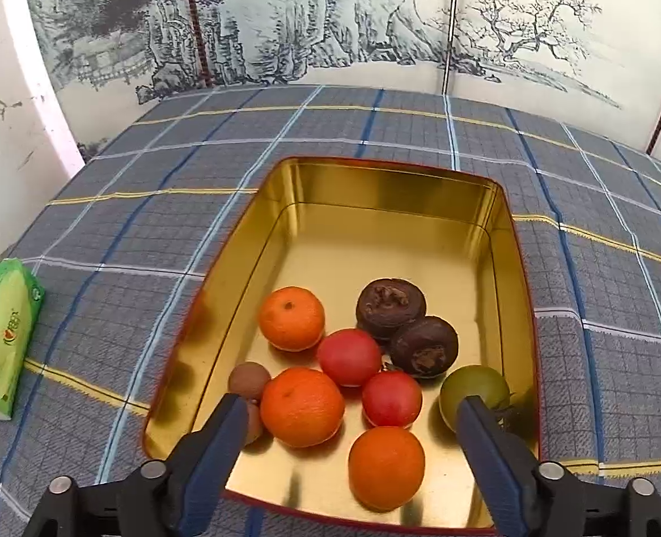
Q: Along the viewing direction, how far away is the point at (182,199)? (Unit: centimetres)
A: Relative to the camera, the point at (182,199) sits at a depth of 32.9 cm.
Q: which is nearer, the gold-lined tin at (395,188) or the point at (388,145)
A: When the gold-lined tin at (395,188) and the point at (388,145) are compared by distance to the camera, the closer is the gold-lined tin at (395,188).
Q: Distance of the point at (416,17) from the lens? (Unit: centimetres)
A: The scene depth at the point at (416,17) is 51.1 cm.
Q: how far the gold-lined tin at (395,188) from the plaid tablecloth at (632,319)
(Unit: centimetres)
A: The plaid tablecloth at (632,319) lies at a distance from the gold-lined tin at (395,188) of about 23.1 cm.
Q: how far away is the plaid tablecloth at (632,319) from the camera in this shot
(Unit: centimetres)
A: The camera sees the plaid tablecloth at (632,319) at a depth of 20.4 cm.
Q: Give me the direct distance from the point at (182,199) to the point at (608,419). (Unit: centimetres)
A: distance from the point at (182,199) to the point at (608,419) is roughly 40.8 cm
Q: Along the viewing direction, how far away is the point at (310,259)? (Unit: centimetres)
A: The range from the camera to the point at (310,259) is 25.8 cm.
